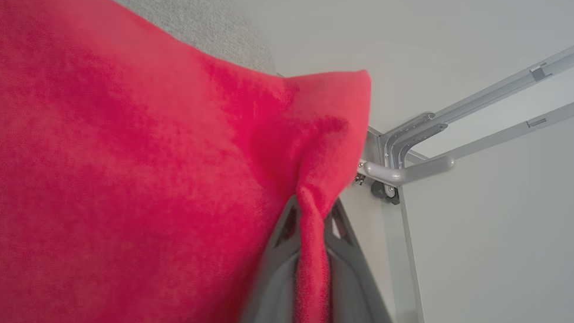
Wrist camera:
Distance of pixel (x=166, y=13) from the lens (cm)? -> about 19.7 cm
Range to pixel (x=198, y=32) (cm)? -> about 21.4 cm
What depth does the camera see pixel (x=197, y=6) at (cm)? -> about 22.3 cm
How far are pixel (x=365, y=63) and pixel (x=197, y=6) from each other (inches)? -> about 18.0 in
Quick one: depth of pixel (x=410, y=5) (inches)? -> about 18.7 in
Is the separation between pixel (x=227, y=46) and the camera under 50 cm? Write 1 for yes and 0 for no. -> 1
